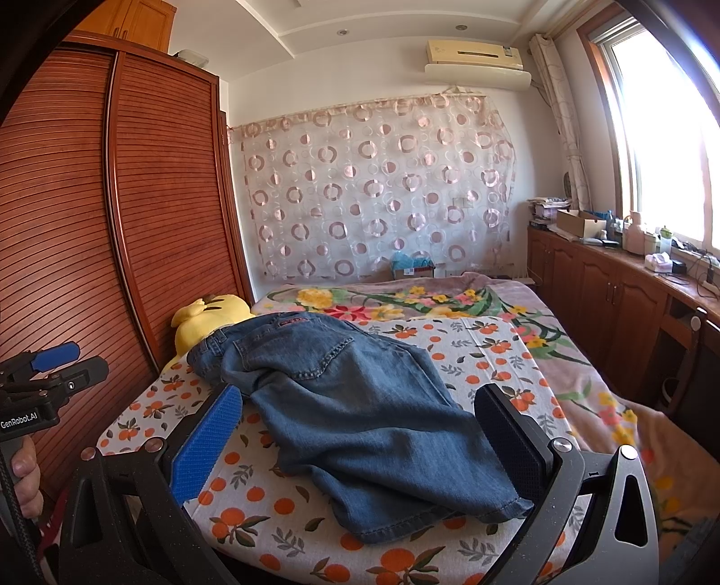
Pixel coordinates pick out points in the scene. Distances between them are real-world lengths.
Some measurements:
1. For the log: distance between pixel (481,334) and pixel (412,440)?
12.6 inches.
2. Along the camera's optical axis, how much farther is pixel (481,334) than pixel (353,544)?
12.2 inches.
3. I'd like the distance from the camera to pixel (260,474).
9.1 inches.
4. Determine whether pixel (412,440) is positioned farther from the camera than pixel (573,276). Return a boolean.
False
